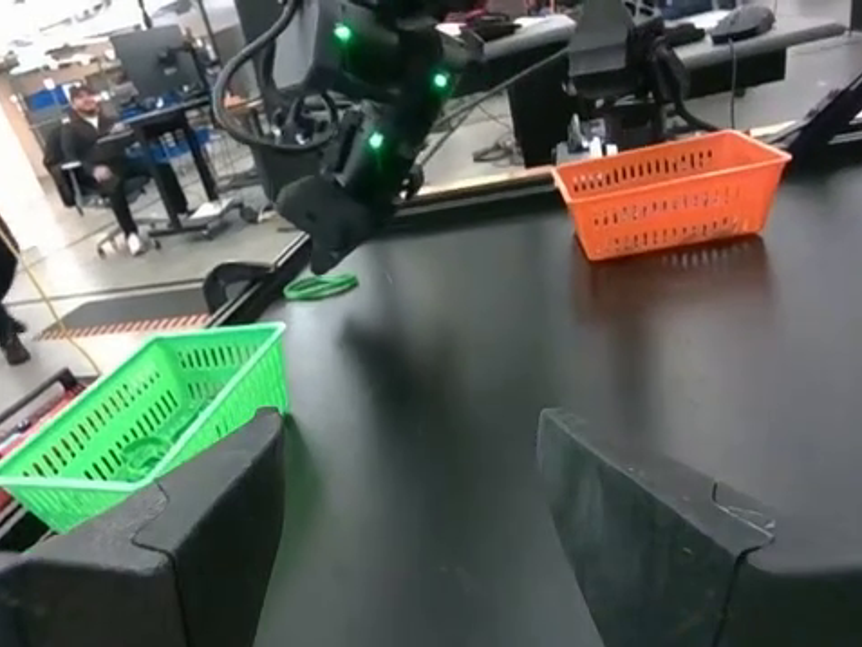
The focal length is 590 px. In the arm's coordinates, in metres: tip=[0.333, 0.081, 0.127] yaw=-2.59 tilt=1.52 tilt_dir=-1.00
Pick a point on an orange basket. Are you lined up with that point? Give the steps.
Orange basket: pixel (680, 192)
Where the gripper would land, going straight down: below the image
Offset right in the image ≈ 0.207 m
Offset up in the image ≈ 0.335 m
Image right, in the arm's axes = (cos(yaw), sin(yaw)) = (cos(-2.59), sin(-2.59)) = (-0.852, -0.524)
Image up, in the arm's axes = (-sin(yaw), cos(yaw)) = (0.524, -0.852)
Move = offset right · image right + offset up · image up = 0.207 · (-0.852, -0.524) + 0.335 · (0.524, -0.852) = (-0.001, -0.394) m
New position = tip + move = (0.333, 0.081) + (-0.001, -0.394) = (0.332, -0.313) m
Distance to move = √((-0.001)² + (-0.394)²) = 0.394 m
Lined up (within 0.02 m)? 0.394 ≥ 0.02, so no
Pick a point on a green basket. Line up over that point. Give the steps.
Green basket: pixel (187, 389)
Where the gripper would land, going straight down: below the image
Offset right in the image ≈ -0.173 m
Offset up in the image ≈ 0.284 m
Image right, in the arm's axes = (cos(yaw), sin(yaw)) = (cos(-2.59), sin(-2.59)) = (-0.852, -0.524)
Image up, in the arm's axes = (-sin(yaw), cos(yaw)) = (0.524, -0.852)
Move = offset right · image right + offset up · image up = -0.173 · (-0.852, -0.524) + 0.284 · (0.524, -0.852) = (0.296, -0.151) m
New position = tip + move = (0.333, 0.081) + (0.296, -0.151) = (0.629, -0.070) m
Distance to move = √(0.296² + (-0.151)²) = 0.332 m
Lined up already (within 0.02 m)? 0.332 ≥ 0.02, so no
